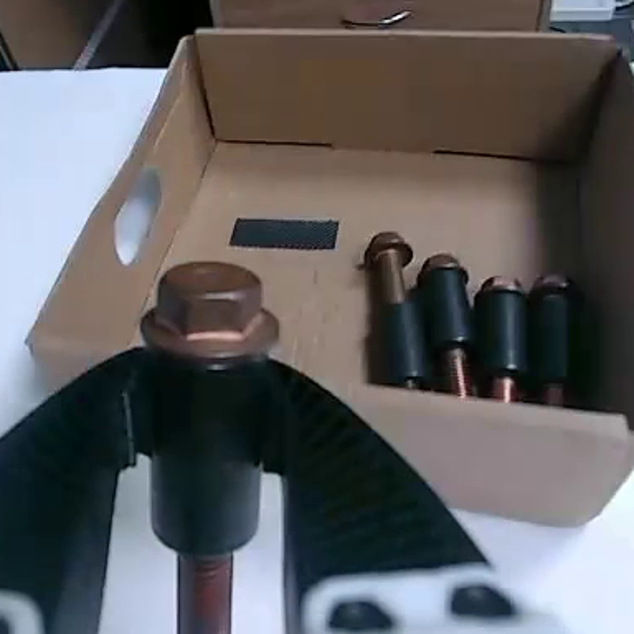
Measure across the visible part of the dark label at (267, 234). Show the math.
Physical size: about 5.0 cm
Endpoints: (231, 234), (335, 234)
Size in the image = 335 - 231 = 104 px
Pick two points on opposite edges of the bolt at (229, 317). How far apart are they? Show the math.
Physical size: about 2.1 cm
Endpoints: (156, 293), (278, 334)
Size in the image = sqrt((278 - 156)^2 + (334 - 293)^2) = 129 px
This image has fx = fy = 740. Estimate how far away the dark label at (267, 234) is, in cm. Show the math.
Distance = focal length * physical size / size in the image = 740 * 5.0 / 104 = 35.6 cm
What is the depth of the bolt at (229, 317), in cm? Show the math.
Distance = focal length * physical size / size in the image = 740 * 2.1 / 129 = 12.0 cm
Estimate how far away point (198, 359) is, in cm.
11.6
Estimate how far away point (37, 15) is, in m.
1.23
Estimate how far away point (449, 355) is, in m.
0.28
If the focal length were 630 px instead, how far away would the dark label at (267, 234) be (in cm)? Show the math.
Distance = focal length * physical size / size in the image = 630 * 5.0 / 104 = 30.3 cm
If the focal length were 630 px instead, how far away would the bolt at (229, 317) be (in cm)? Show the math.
Distance = focal length * physical size / size in the image = 630 * 2.1 / 129 = 10.3 cm
